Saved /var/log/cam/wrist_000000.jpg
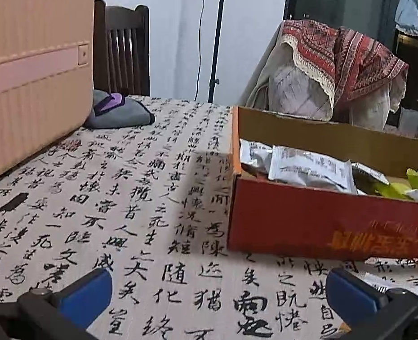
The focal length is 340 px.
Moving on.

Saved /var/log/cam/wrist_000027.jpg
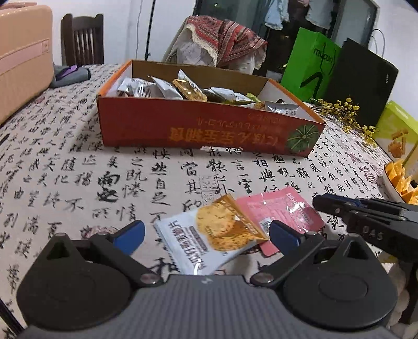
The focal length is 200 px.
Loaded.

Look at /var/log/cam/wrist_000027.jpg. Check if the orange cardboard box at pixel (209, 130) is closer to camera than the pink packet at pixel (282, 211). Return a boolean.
false
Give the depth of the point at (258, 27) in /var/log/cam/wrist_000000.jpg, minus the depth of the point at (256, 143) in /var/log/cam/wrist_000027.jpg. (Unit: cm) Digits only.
149.4
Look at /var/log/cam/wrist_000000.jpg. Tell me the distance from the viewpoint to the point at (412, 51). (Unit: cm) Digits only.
281.1
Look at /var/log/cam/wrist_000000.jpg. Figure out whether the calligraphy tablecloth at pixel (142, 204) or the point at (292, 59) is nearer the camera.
calligraphy tablecloth at pixel (142, 204)
